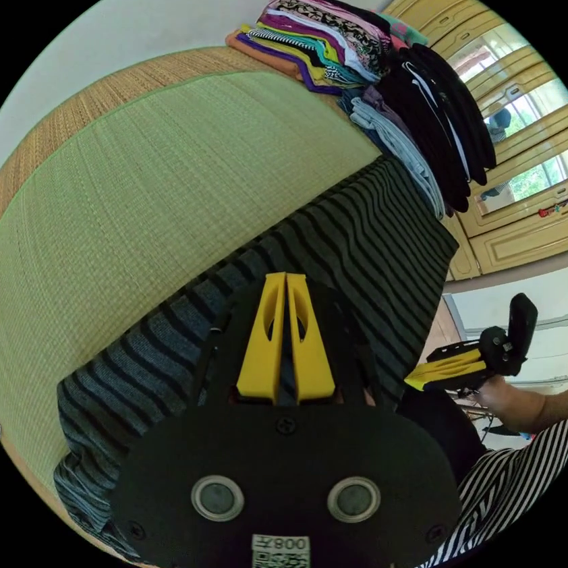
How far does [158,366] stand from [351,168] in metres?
0.472

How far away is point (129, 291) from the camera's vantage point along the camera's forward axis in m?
0.181

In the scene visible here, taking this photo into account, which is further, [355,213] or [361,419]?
[355,213]

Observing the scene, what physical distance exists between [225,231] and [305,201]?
0.463 feet

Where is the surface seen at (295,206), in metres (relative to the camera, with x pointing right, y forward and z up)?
(0.017, 0.281, 0.120)

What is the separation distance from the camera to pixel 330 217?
0.243m

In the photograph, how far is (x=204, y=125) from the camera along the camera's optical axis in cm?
24.8

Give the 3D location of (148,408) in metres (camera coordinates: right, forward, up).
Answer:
(-0.145, 0.144, -0.132)

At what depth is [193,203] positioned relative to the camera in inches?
8.89

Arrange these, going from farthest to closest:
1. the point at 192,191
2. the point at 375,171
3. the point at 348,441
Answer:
the point at 375,171 → the point at 192,191 → the point at 348,441

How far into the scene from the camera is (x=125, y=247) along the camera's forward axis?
185mm

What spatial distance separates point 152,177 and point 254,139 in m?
0.186

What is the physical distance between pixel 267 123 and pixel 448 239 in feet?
1.676

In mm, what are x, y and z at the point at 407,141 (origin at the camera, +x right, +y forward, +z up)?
(330, 354, 382)

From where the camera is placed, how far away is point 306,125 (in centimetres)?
33.5

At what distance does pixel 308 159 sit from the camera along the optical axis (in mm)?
313

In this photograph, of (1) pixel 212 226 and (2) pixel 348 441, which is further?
(1) pixel 212 226

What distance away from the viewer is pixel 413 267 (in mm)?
325

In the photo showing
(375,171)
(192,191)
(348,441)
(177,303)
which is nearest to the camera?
(348,441)

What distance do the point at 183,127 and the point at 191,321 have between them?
1.071 feet

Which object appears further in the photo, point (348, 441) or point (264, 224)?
point (264, 224)

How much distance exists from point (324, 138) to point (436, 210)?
0.390 meters

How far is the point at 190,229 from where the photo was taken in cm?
21.9
